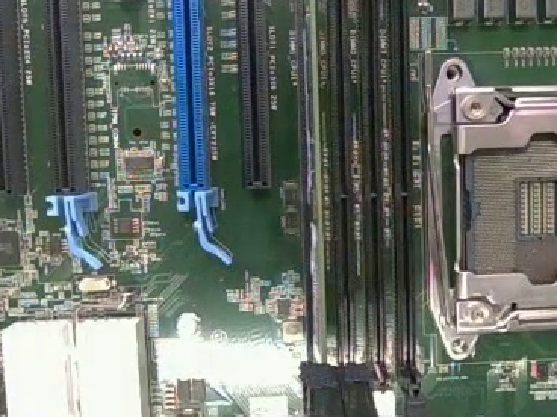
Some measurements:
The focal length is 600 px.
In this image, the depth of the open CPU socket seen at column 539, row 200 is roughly 0.20 m.
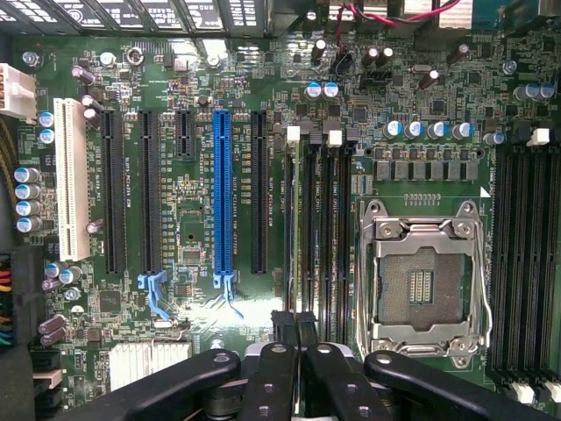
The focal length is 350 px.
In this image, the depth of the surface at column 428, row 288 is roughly 0.21 m.
